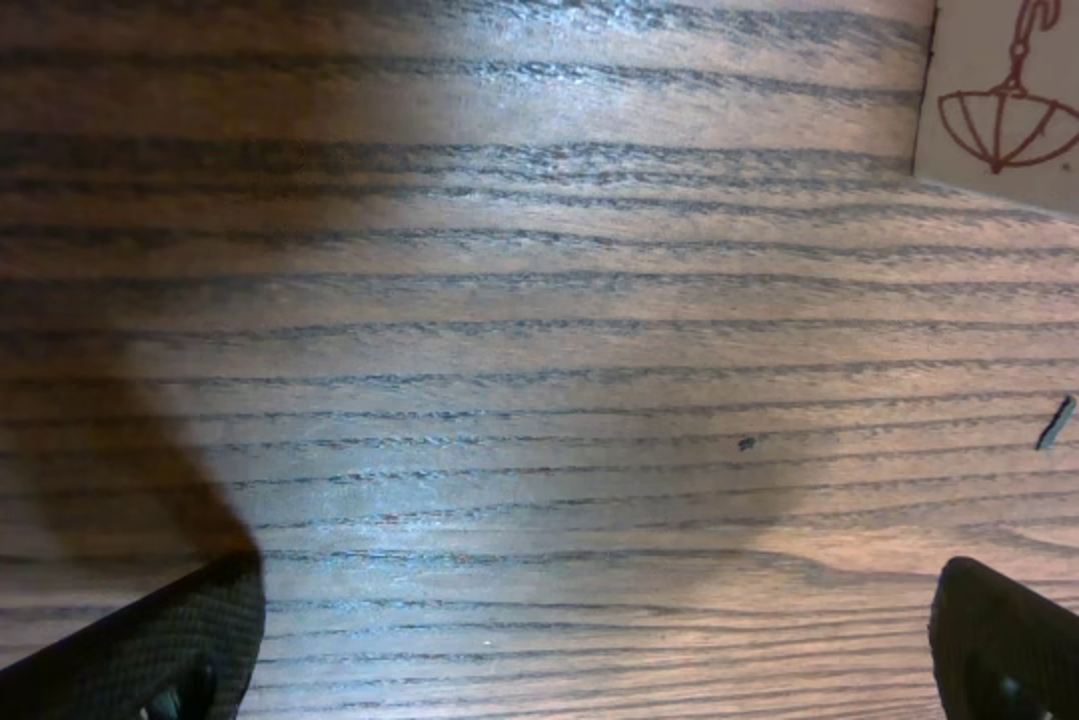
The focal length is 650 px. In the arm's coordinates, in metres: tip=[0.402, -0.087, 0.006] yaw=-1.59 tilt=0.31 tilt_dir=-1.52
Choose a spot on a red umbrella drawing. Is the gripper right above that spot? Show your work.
Red umbrella drawing: at (1016, 129)
Where the gripper would land: (551, 520)
Offset right in the image ≈ 0.056 m
Offset up in the image ≈ 0.063 m
Image right, in the arm's axes = (cos(yaw), sin(yaw)) = (cos(-1.59), sin(-1.59)) = (-0.019, -1.000)
Image up, in the arm's axes = (-sin(yaw), cos(yaw)) = (1.000, -0.019)
Move = offset right * image right + offset up * image up = 0.056 * (-0.019, -1.000) + 0.063 * (1.000, -0.019) = (0.062, -0.057) m
New position = tip + move = (0.402, -0.087) + (0.062, -0.057) = (0.464, -0.144) m
Length of the move = sqrt(0.062^2 + (-0.057)^2) = 0.084 m
Lined up (within 0.02 m)? 0.084 >= 0.02, so no
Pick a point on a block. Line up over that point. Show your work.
Block: at (1070, 129)
Where the gripper would land: (551, 520)
Offset right in the image ≈ 0.057 m
Offset up in the image ≈ 0.064 m
Image right, in the arm's axes = (cos(yaw), sin(yaw)) = (cos(-1.59), sin(-1.59)) = (-0.019, -1.000)
Image up, in the arm's axes = (-sin(yaw), cos(yaw)) = (1.000, -0.019)
Move = offset right * image right + offset up * image up = 0.057 * (-0.019, -1.000) + 0.064 * (1.000, -0.019) = (0.063, -0.058) m
New position = tip + move = (0.402, -0.087) + (0.063, -0.058) = (0.465, -0.145) m
Length of the move = sqrt(0.063^2 + (-0.058)^2) = 0.086 m
Lined up before the move (within 0.02 m)? 0.086 >= 0.02, so no
